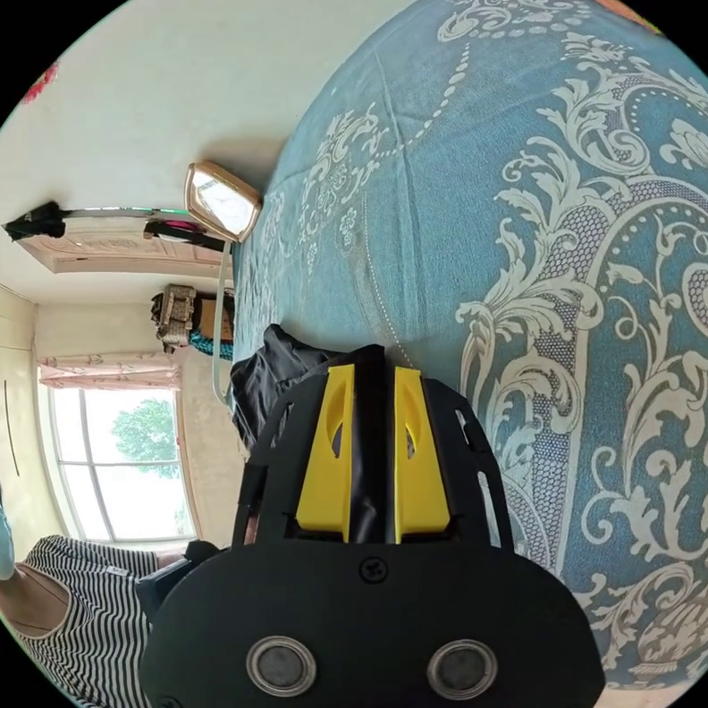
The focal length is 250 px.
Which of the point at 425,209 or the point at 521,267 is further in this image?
the point at 425,209

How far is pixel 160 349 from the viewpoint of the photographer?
2348mm

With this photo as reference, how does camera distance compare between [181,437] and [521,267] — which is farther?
[181,437]

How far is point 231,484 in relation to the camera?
279.5cm

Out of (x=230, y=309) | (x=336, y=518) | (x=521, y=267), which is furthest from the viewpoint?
(x=230, y=309)

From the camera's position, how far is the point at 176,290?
6.194ft

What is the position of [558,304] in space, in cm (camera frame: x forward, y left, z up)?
(9.7, -9.9, 2.7)

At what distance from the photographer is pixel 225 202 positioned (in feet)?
2.801

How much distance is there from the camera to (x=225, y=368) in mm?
2802

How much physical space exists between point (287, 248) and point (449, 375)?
1.495 feet

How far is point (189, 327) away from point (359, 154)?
218.7 centimetres

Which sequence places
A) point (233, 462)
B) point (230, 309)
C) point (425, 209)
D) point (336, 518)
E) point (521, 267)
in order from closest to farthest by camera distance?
point (336, 518) → point (521, 267) → point (425, 209) → point (230, 309) → point (233, 462)

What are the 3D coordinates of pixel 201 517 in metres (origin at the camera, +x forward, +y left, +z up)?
(2.523, 2.067, -2.079)

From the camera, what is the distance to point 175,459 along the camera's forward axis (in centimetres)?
251.4

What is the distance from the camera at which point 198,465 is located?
257.7 centimetres

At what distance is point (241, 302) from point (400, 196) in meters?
0.896

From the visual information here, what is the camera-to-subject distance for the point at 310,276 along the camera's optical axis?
1.195 feet

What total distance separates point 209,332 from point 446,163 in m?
2.495

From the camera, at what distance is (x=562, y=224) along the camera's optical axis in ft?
0.302

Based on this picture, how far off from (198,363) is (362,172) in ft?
9.799

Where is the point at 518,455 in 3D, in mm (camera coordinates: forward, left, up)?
(106, -85, -51)

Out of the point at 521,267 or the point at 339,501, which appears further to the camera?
the point at 521,267

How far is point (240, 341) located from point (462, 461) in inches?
37.98
